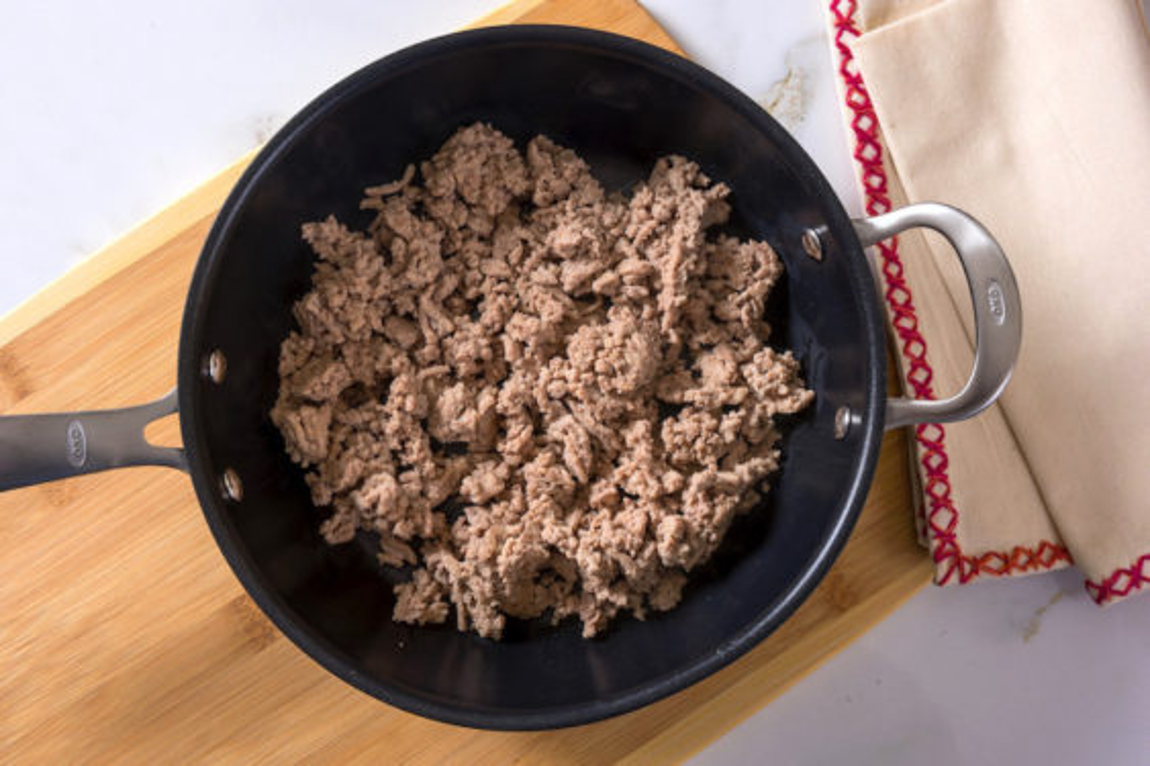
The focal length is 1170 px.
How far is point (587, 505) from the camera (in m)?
0.546
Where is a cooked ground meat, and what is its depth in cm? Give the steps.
Position in the image: (534, 383)
Edge pixels: (280, 374), (811, 395)
Apparent span = √((811 − 280)² + (395 − 374)²) = 531 px
Actual span ≈ 24.9 cm
Distance from the camera = focal length × actual span ÷ apparent span = 1170 × 24.9 ÷ 531 = 54.9 cm
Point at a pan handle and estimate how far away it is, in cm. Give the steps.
Position in the image: (985, 309)
Edge pixels: (944, 205), (977, 413)
Apparent span = √((977 − 944)² + (413 − 205)²) = 211 px
Actual span ≈ 8.6 cm
Distance from the camera = focal length × actual span ÷ apparent span = 1170 × 8.6 ÷ 211 = 47.7 cm
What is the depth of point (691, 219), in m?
0.540
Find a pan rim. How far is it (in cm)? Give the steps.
Position in the image: (595, 705)
Edge pixels: (472, 724), (583, 31)
Apparent span = √((583 − 472)² + (724 − 31)²) = 702 px
Actual span ≈ 28.8 cm
Distance from the camera = focal length × actual span ÷ apparent span = 1170 × 28.8 ÷ 702 = 48.0 cm
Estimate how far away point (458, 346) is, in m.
0.543
